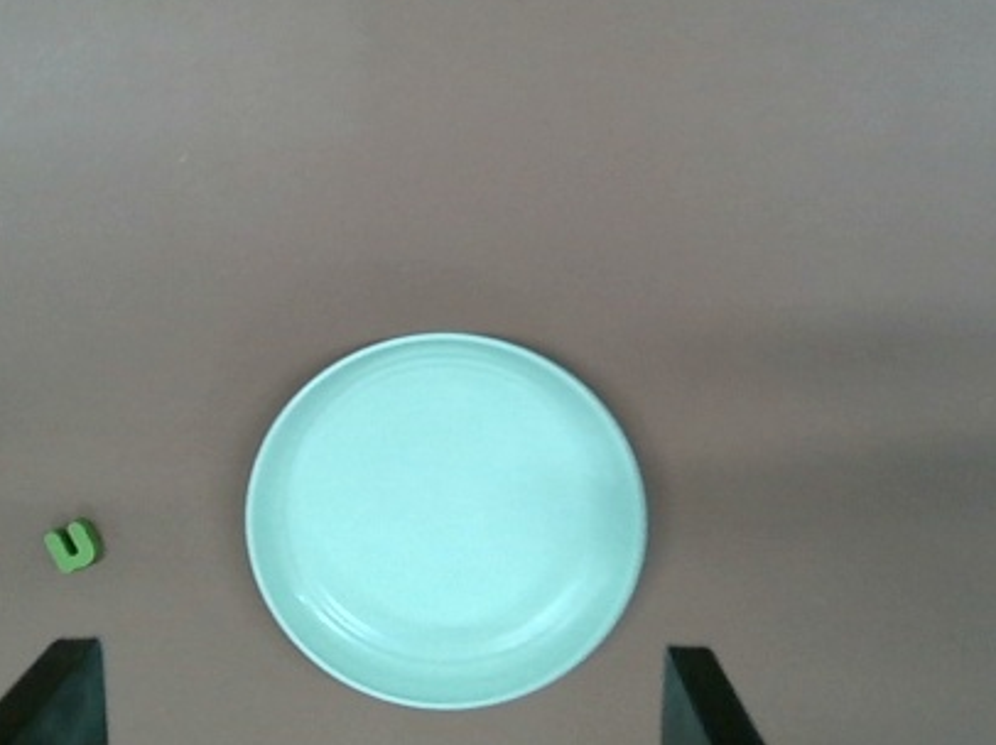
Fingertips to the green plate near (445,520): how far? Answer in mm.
335
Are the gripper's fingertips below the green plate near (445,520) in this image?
yes
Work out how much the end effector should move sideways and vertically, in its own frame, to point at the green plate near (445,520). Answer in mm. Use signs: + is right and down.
(9, 82)
